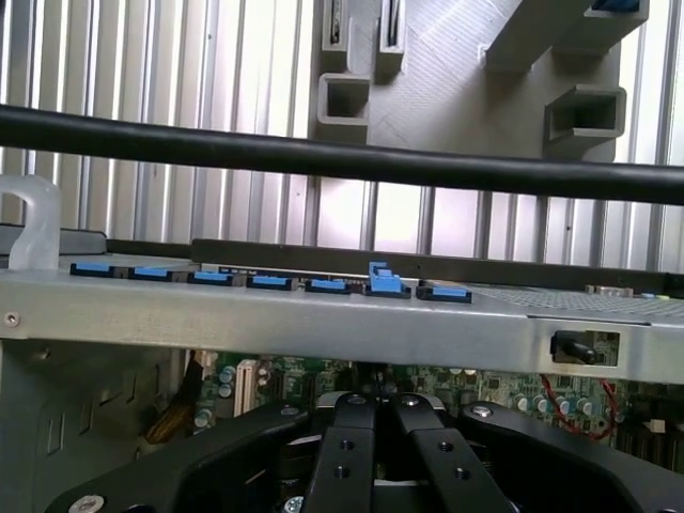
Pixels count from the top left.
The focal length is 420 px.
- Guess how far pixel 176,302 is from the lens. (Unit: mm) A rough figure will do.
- approximately 120 mm
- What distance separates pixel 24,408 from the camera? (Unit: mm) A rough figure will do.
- approximately 137 mm
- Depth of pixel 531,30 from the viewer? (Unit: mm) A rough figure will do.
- approximately 235 mm
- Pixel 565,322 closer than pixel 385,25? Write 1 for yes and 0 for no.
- 1
